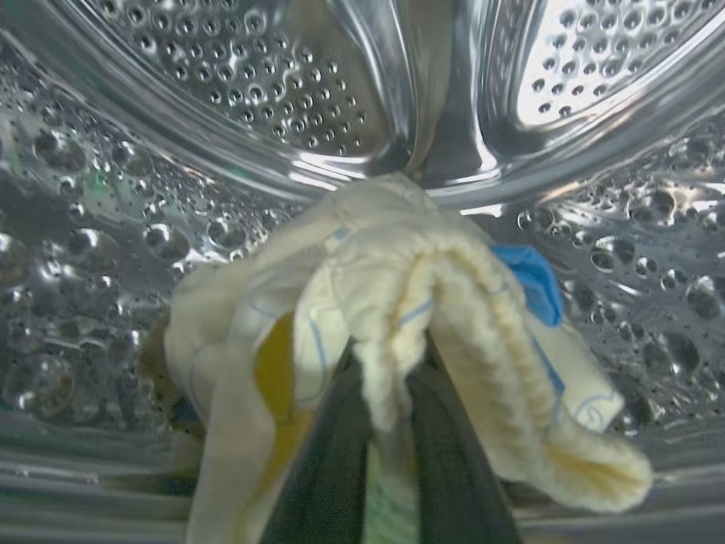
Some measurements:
1. What's farther from the viewpoint: the spot at pixel (497,211) or the spot at pixel (630,288)?
a: the spot at pixel (497,211)
b: the spot at pixel (630,288)
a
2. Depth of the spot at pixel (310,175) minus depth of the spot at pixel (612,278)?
a: 3.5 cm
b: 7.3 cm
b
3. Tell me how far into the scene the spot at pixel (621,47) sits, measured from the camera.
a: 4.6 cm
b: 22.2 cm
c: 10.1 cm
b
4. In this picture, how far from the camera is the spot at pixel (662,69)?
a: 42.4 cm
b: 80.7 cm
c: 22.3 cm
d: 11.7 cm
c
